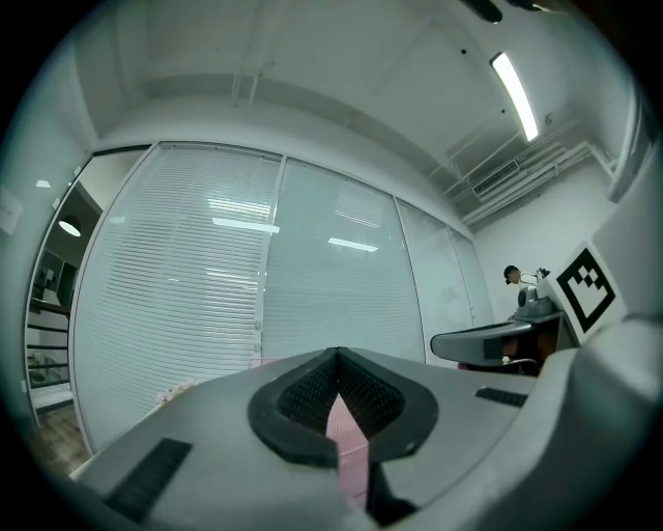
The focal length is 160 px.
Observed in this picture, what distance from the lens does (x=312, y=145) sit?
1.221 m

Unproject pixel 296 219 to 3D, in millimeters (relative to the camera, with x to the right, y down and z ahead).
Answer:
(-210, -291, 903)

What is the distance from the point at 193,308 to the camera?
53.5cm

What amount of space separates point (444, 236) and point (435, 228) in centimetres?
19.8

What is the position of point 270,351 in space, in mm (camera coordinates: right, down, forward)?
(-270, 370, 622)

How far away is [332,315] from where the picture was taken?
800 millimetres

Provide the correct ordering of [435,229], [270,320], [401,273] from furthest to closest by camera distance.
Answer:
[435,229]
[401,273]
[270,320]

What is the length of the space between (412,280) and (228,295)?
1.238 meters

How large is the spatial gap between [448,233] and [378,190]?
1.201m

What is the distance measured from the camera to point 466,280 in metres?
1.630

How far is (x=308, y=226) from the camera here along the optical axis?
3.016ft

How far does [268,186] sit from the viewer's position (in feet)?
2.950

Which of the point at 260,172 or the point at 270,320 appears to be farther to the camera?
the point at 260,172

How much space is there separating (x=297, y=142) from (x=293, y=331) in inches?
58.84

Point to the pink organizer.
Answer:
[344,437]

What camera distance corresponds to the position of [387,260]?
3.652 feet

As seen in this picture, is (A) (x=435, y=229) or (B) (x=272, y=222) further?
(A) (x=435, y=229)

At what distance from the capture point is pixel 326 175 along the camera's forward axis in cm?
115.4
